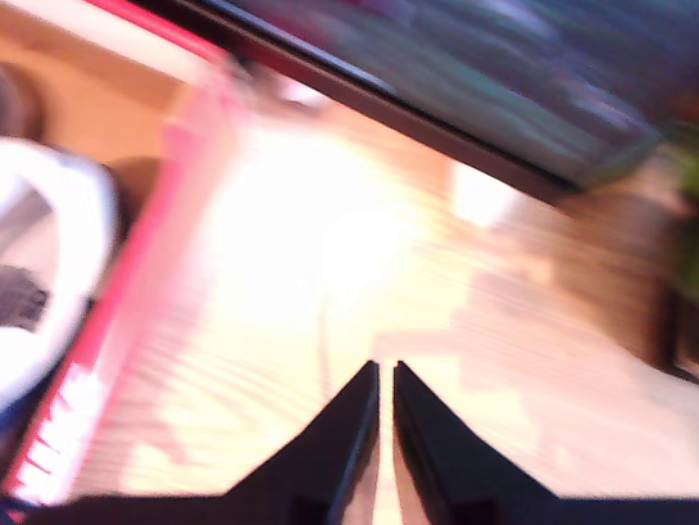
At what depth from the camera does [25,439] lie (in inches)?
9.51

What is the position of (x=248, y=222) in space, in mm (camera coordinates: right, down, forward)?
(-60, -24, 351)

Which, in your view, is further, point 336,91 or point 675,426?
point 675,426

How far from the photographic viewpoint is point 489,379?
345 mm

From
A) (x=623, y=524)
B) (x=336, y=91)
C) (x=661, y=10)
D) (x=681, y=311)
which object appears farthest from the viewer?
(x=681, y=311)

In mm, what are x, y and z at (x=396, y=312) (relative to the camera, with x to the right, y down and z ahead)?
(28, 30, 348)

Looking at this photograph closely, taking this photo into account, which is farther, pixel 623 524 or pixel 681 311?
pixel 681 311

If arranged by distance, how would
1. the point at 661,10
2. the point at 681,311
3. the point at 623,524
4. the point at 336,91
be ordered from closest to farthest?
the point at 623,524, the point at 661,10, the point at 336,91, the point at 681,311

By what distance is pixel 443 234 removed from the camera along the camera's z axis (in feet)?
1.179

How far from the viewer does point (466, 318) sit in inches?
13.81

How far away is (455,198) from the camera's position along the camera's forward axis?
1.196 feet

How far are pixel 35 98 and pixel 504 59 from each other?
27.5 cm

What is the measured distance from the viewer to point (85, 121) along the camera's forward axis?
1.121ft

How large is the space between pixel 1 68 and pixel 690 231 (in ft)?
1.413

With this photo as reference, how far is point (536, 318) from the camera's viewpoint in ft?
1.162

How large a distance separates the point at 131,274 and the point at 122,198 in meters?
0.081

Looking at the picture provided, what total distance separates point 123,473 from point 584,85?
0.956 ft

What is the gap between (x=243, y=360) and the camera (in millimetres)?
336

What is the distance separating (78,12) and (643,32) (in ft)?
0.713

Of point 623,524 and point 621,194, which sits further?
point 621,194

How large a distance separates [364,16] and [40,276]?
0.667 ft

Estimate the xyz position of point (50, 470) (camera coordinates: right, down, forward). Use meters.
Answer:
(-0.121, 0.084, 0.245)

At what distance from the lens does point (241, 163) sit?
1.171 feet
